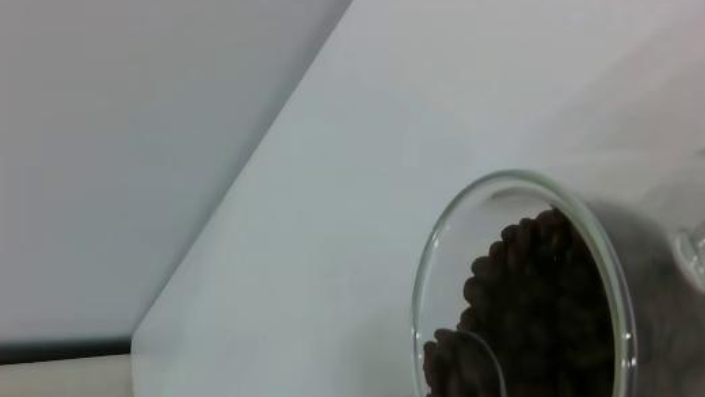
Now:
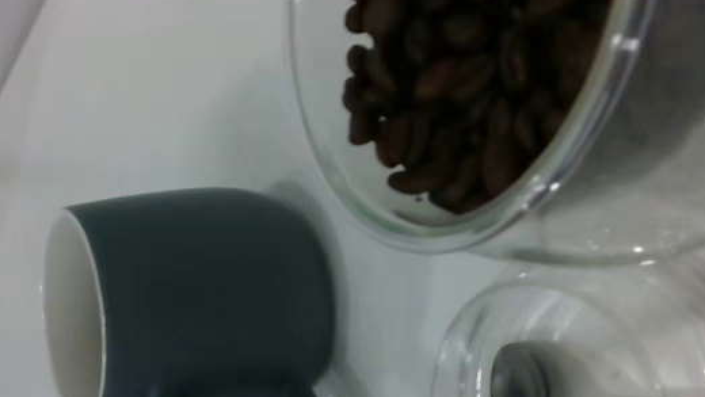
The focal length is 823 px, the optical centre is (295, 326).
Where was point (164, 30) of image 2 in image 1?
[307, 265]
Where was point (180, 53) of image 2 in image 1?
[321, 285]
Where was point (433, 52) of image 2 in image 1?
[511, 377]
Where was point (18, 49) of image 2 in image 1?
[180, 258]
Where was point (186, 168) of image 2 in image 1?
[325, 376]
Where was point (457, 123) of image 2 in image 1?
out of view
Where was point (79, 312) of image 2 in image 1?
out of view
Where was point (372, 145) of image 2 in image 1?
out of view
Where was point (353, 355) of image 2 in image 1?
out of view
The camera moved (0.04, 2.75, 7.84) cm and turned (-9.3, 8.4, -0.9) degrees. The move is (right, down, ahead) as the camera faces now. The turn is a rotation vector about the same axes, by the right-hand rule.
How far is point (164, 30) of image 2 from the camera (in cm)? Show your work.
In image 1: (307, 265)
Lens distortion: small
Corrected for the turn = (307, 265) rotated by (9.3, -8.4, 0.9) degrees = (186, 126)
Shift in y = 126 − 30 = 96 px
Pixels from centre = 126 − 326 = -200 px
Depth = (focal length × move down − pixels from centre × move ahead) / shift = (823 × 2.75 − (-200) × 7.84) / 96 = (2263.25 − (-1568)) / 96 = 3831.25 / 96 = 39.9 cm
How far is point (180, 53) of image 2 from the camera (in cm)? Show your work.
In image 1: (321, 285)
Lens distortion: small
Corrected for the turn = (321, 285) rotated by (9.3, -8.4, 0.9) degrees = (201, 147)
Shift in y = 147 − 53 = 94 px
Pixels from centre = 147 − 326 = -179 px
Depth = (focal length × move down − pixels from centre × move ahead) / shift = (823 × 2.75 − (-179) × 7.84) / 94 = (2263.25 − (-1403.36)) / 94 = 3666.61 / 94 = 39.0 cm
